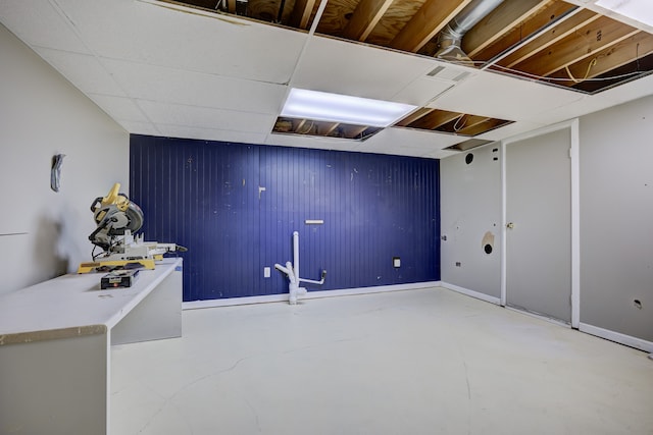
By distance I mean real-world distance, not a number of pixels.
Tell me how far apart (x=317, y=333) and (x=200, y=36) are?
2.66 meters

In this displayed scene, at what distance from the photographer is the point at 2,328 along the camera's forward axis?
1.03 metres

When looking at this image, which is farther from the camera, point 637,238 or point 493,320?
point 493,320

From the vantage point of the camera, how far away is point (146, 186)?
3.63 meters

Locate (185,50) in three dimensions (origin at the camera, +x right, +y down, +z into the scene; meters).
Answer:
(-0.92, -1.08, 1.86)

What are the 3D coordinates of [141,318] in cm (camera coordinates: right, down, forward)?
(-175, 95, 271)

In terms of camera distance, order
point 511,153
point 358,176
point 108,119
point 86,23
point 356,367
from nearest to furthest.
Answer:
point 86,23, point 356,367, point 108,119, point 511,153, point 358,176

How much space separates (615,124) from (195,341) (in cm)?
451

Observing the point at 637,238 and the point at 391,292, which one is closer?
the point at 637,238

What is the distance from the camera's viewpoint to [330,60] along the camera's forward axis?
6.55 ft

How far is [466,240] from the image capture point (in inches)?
176

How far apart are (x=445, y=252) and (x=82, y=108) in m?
5.04

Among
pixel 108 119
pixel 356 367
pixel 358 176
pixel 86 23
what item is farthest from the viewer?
pixel 358 176

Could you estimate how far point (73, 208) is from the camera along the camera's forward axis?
2332mm

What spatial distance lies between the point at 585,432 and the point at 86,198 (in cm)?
387

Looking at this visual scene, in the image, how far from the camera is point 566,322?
3.12 metres

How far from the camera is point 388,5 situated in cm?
153

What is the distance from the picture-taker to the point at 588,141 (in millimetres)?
2953

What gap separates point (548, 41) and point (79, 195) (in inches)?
146

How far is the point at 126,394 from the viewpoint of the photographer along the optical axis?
190 centimetres

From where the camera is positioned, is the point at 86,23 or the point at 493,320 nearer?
the point at 86,23

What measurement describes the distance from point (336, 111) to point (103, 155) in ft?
7.71

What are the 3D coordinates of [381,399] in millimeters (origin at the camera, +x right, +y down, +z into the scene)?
(349, 1168, 1834)
